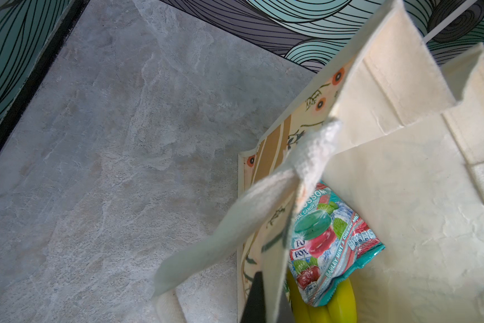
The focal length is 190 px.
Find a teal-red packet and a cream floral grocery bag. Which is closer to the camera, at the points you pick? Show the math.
Teal-red packet: pixel (336, 244), depth: about 25.2 cm
Cream floral grocery bag: pixel (446, 198), depth: about 18.5 cm
Depths: 18.5 < 25.2
Answer: cream floral grocery bag
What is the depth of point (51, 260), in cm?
23.9
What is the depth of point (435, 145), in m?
0.166
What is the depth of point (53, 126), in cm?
27.7
